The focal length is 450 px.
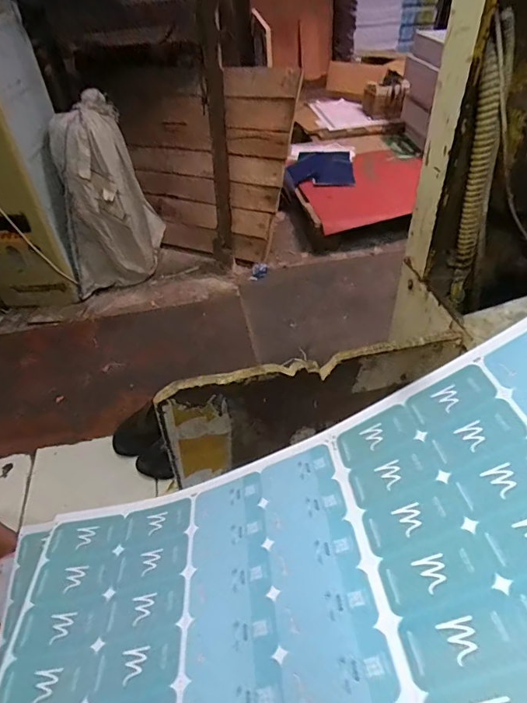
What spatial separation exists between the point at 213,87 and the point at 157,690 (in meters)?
1.358

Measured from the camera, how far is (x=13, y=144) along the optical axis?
126.3cm

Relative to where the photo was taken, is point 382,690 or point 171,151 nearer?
point 382,690

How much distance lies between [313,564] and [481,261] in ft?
2.105

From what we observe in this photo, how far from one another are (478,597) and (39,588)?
47.8cm

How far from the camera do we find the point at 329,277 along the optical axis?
1.653 m

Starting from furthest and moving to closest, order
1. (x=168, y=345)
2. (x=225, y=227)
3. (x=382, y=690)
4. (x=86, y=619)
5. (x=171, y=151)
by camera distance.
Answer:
(x=171, y=151) > (x=225, y=227) > (x=168, y=345) > (x=86, y=619) > (x=382, y=690)

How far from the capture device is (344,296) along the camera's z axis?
5.070 ft

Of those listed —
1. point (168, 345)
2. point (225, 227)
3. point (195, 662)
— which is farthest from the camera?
point (225, 227)

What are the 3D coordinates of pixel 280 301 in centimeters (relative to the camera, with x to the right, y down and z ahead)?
(6.0, -17.3, 154.4)

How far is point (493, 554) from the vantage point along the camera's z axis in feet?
1.276

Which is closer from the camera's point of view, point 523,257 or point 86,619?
point 86,619

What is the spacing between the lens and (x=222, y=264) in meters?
1.632

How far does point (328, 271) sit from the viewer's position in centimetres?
168.3

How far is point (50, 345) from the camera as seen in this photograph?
1.437 meters

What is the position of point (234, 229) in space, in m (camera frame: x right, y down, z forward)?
(-0.105, -0.440, 1.605)

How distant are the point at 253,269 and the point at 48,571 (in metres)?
1.275

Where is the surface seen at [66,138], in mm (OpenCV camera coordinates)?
(-565, -612, 1282)

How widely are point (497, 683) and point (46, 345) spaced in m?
1.441

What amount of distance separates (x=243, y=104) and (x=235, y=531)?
4.644 feet

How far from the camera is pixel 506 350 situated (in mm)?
505

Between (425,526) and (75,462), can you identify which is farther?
(75,462)

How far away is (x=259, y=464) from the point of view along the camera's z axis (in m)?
0.595
